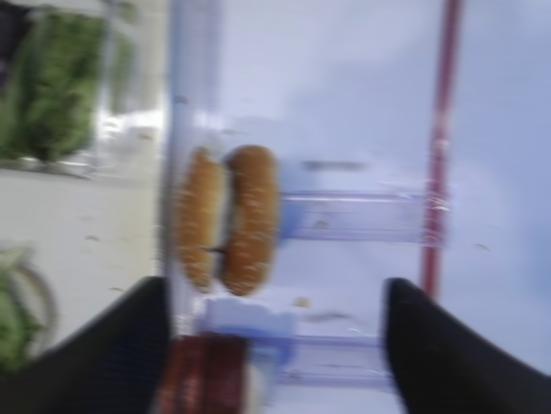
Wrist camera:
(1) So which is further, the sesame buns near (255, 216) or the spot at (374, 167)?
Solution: The spot at (374, 167).
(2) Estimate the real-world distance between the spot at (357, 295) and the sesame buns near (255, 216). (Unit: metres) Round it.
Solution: 0.13 m.
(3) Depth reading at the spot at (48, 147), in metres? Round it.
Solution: 0.30 m.
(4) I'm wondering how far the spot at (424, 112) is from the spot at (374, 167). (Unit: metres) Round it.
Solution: 0.05 m.
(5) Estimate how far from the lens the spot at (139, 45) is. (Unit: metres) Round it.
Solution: 0.30 m.
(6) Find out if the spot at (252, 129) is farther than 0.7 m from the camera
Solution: No.
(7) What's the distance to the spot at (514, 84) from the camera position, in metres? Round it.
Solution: 0.29 m.
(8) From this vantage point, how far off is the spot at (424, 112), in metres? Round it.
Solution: 0.30 m.
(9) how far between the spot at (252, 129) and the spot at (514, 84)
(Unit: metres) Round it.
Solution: 0.18 m.
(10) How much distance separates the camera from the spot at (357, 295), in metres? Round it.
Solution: 0.31 m.
